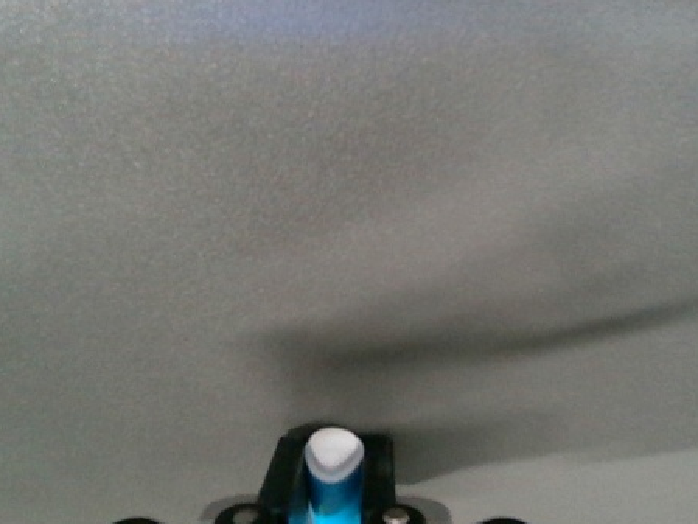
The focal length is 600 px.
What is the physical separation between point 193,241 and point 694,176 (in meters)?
0.094

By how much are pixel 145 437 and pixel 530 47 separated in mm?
126

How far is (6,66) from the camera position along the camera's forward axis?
0.340ft

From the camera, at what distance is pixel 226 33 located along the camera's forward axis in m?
0.099

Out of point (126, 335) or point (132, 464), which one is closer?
point (126, 335)

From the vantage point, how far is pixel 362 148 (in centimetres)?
10.7

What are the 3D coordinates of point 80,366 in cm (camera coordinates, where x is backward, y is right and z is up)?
(-13.9, -6.2, -2.4)

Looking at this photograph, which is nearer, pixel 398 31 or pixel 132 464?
pixel 398 31

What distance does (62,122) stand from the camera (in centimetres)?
10.8

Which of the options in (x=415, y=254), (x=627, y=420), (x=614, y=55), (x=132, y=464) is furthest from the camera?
(x=132, y=464)

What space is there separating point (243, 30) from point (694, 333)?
108 mm

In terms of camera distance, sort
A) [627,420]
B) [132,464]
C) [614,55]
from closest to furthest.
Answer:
[614,55] → [627,420] → [132,464]

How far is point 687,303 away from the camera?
0.398ft

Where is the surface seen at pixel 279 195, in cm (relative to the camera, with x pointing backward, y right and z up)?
(-11.2, -1.3, 1.2)

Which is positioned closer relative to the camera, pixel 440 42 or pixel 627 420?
pixel 440 42

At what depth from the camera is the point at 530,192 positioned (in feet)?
0.353

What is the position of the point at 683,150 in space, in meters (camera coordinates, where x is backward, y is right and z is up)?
(-0.104, 0.059, 0.020)

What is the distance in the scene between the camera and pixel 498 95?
0.324 feet

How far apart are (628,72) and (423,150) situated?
0.036 meters

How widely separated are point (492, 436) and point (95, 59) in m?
0.116

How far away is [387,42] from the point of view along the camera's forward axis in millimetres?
98

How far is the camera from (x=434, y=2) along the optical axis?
0.309 feet
